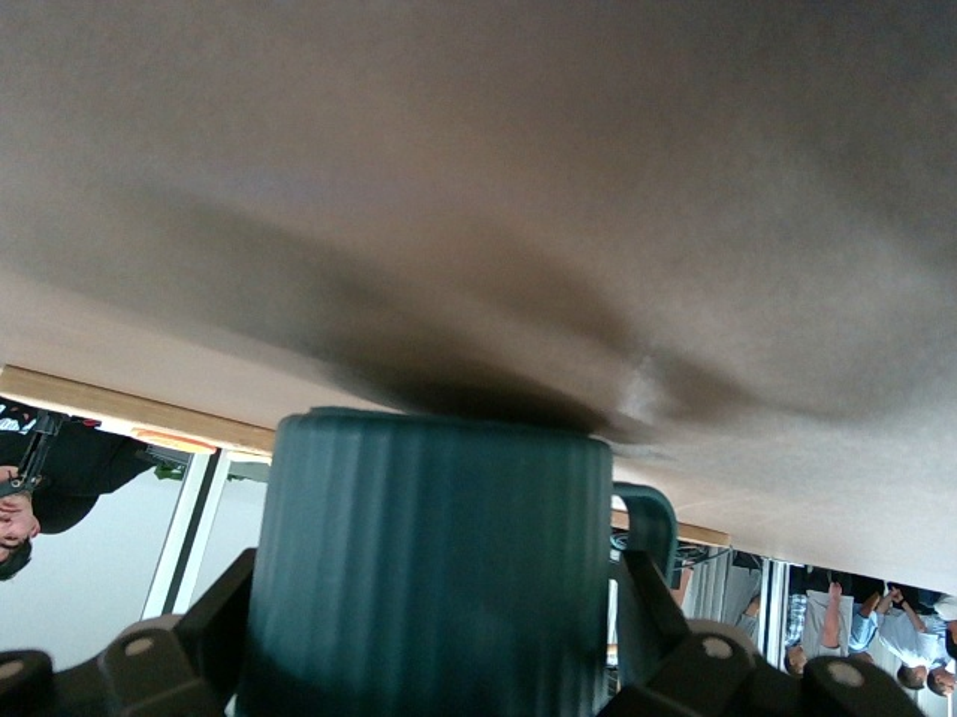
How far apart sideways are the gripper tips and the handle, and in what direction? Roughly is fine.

2 inches to the right.

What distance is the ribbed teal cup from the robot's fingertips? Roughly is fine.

3 inches.

